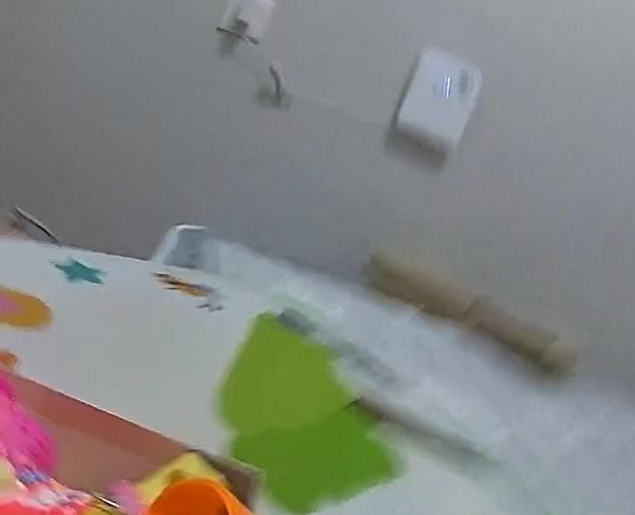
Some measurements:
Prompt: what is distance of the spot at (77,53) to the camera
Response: 1.152m

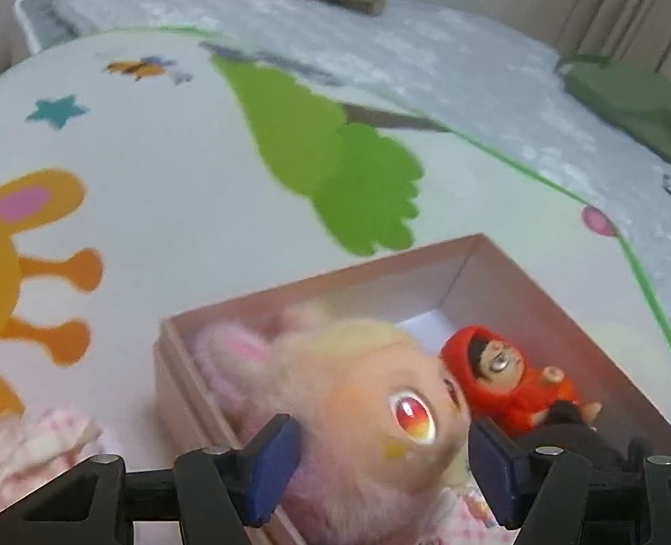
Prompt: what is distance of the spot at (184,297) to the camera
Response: 0.277m

